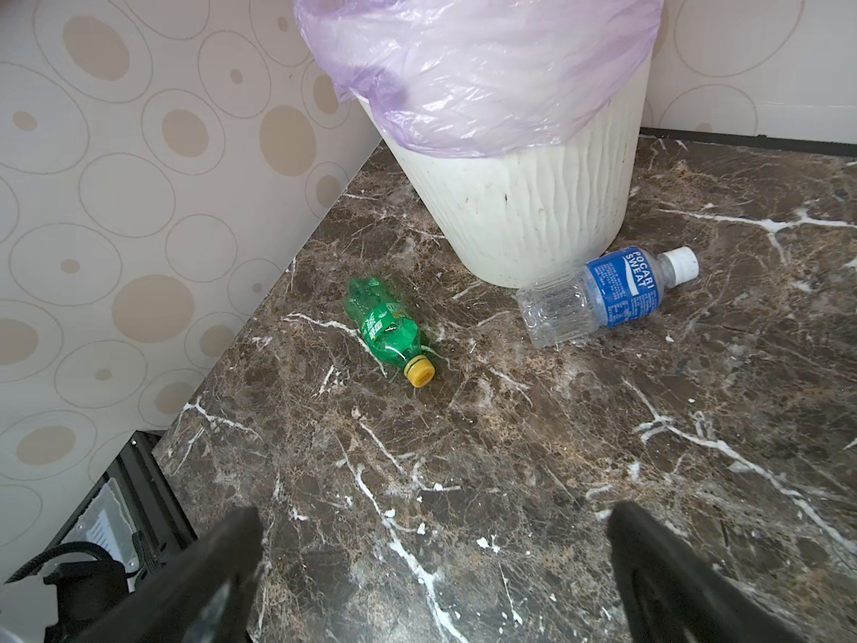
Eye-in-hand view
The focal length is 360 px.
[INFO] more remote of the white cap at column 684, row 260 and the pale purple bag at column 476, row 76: the white cap
